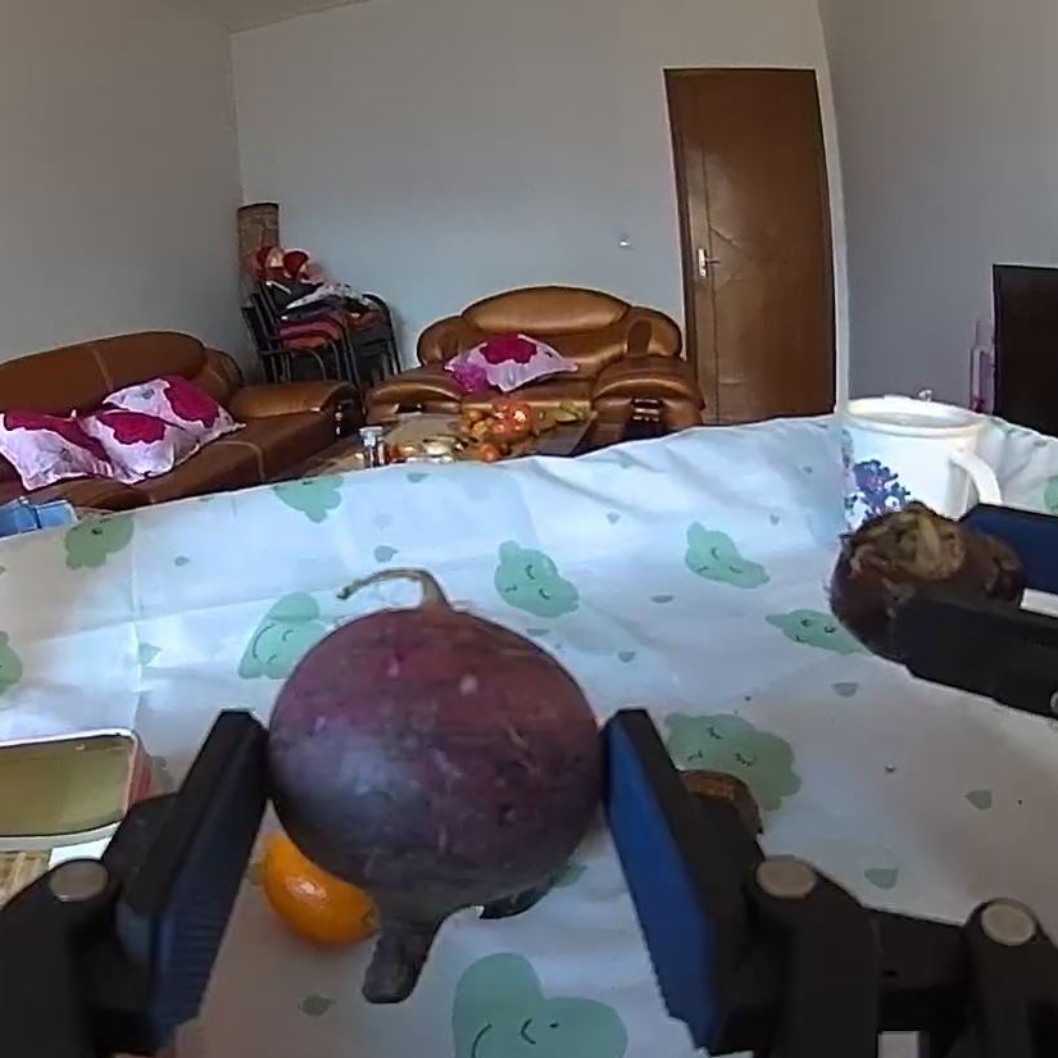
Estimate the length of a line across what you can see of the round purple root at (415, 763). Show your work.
True size ≈ 4.5 cm
Opposite edges: (301, 849), (556, 660)
Size in the image = √((556 − 301)² + (849 − 660)²) = 317 px
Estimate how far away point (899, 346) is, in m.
3.205
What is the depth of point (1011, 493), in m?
0.438
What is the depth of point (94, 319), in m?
3.284
